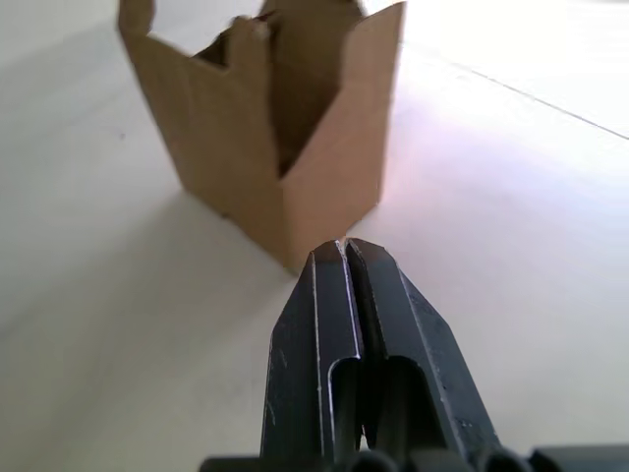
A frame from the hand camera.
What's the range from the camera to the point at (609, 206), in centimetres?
19.8
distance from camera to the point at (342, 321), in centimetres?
6.4
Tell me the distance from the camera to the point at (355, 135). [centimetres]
16.4
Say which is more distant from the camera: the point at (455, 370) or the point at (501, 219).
point at (501, 219)
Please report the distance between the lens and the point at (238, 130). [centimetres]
15.0
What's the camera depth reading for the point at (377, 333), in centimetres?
6.3
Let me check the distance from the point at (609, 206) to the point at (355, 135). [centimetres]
14.1
